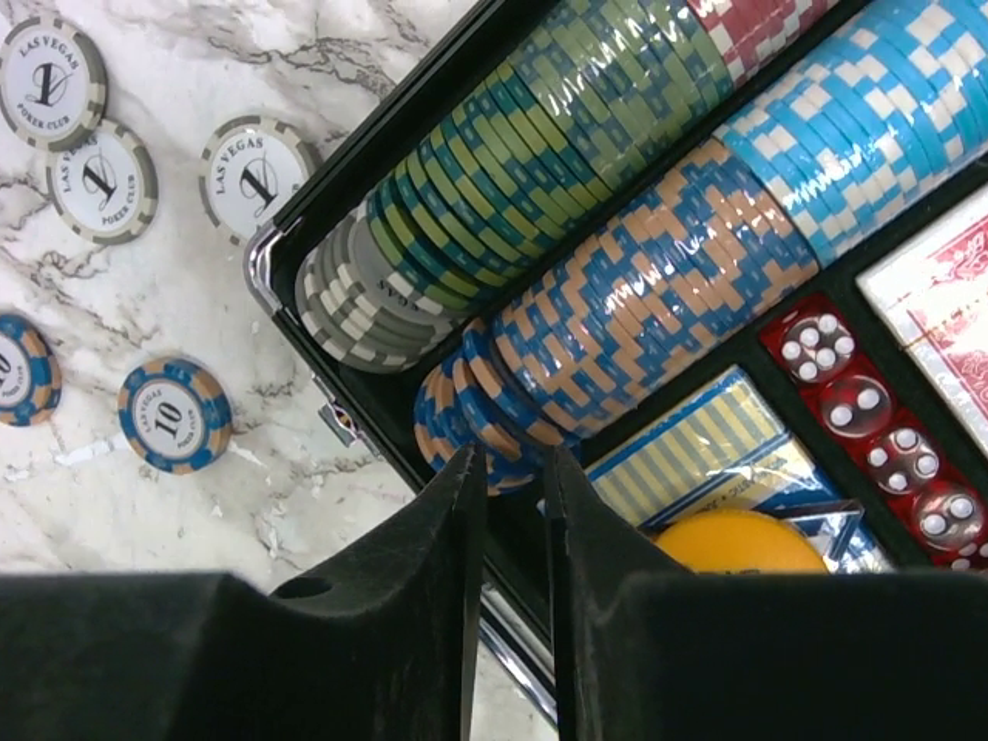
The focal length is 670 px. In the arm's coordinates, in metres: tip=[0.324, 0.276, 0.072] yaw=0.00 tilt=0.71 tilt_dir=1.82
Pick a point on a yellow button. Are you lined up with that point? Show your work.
Yellow button: pixel (727, 541)
Spot straight below the gripper: (531, 443)
Error right in the picture ≈ 0.047 m
Error up in the picture ≈ -0.024 m
Picture right, in the arm's axes = (cos(yaw), sin(yaw)) = (cos(0.00), sin(0.00)) = (1.000, 0.000)
Picture up, in the arm's axes = (-sin(yaw), cos(yaw)) = (0.000, 1.000)
Move = error right × picture right + error up × picture up = 0.047 × (1.000, 0.000) + (-0.024) × (0.000, 1.000) = (0.047, -0.024) m
New position = tip + move = (0.324, 0.276) + (0.047, -0.024) = (0.371, 0.252) m
Distance to move = √(0.047² + (-0.024)²) = 0.053 m
Lined up (within 0.02 m)? 0.053 ≥ 0.02, so no
